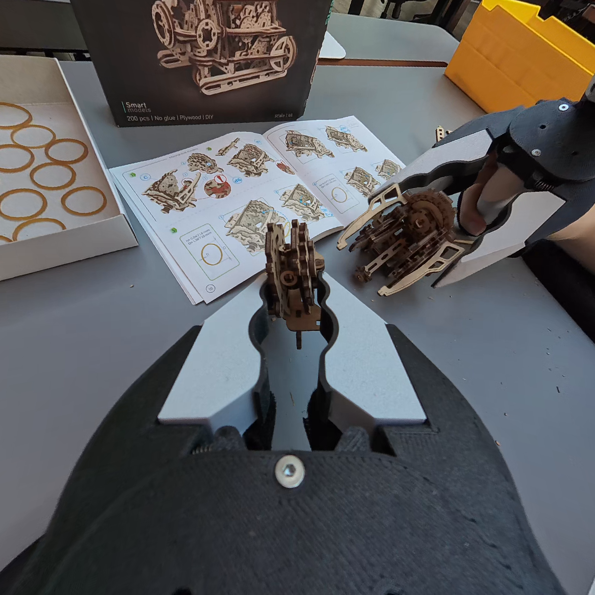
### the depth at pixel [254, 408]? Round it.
Approximately 7 cm.

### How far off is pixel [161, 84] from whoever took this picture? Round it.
Its depth is about 21 cm.

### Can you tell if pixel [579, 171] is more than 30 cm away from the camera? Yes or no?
no

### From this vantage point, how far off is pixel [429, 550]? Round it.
It's 4 cm away.

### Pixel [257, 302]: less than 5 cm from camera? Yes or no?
no

